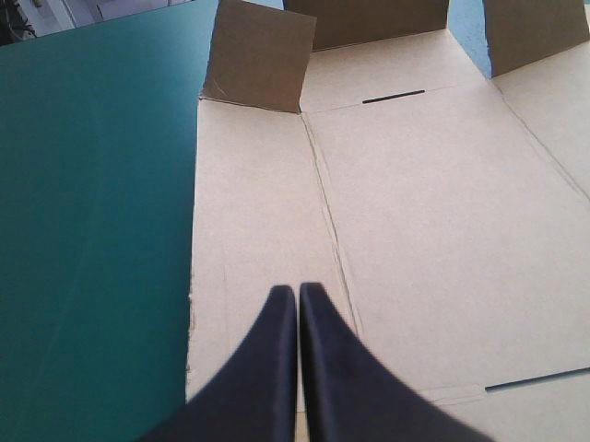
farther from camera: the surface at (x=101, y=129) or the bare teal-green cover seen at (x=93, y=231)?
the surface at (x=101, y=129)
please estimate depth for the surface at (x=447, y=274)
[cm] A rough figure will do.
around 29 centimeters
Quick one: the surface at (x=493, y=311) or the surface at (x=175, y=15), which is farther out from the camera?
the surface at (x=175, y=15)
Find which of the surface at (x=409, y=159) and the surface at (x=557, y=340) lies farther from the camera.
the surface at (x=409, y=159)
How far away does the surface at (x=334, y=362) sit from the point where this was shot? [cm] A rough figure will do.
around 8 centimeters
